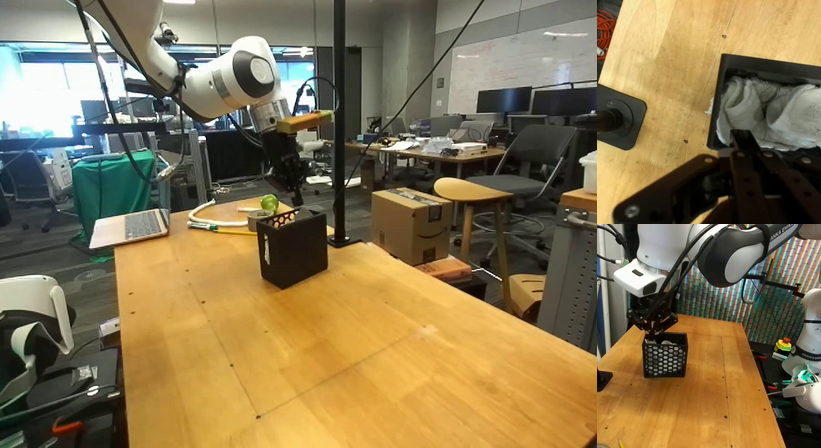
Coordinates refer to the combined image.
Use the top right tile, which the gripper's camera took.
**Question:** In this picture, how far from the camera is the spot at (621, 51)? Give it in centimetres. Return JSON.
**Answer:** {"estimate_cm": 31.8}

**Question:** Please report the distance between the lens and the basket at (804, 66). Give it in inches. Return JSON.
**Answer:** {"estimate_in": 7.0}

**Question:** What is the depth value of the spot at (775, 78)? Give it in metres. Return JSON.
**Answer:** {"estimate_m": 0.199}

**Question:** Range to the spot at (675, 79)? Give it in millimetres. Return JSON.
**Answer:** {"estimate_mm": 317}

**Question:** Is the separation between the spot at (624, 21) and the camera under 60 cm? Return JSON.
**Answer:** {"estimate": true}

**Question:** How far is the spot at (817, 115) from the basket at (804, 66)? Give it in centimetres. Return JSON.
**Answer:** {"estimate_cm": 5.6}

